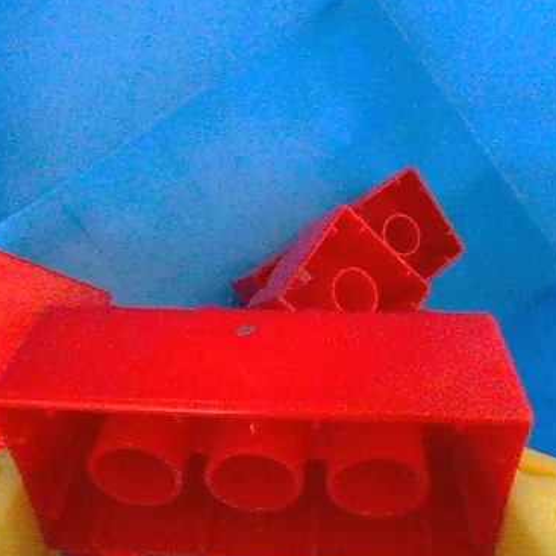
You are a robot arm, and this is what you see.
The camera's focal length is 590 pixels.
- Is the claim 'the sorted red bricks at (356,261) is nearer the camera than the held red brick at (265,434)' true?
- no
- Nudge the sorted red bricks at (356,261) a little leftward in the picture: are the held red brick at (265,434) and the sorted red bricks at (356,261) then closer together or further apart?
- closer together
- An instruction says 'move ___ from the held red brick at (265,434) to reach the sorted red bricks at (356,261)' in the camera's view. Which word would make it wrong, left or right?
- left
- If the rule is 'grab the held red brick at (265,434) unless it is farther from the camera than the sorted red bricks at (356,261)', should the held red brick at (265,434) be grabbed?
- yes
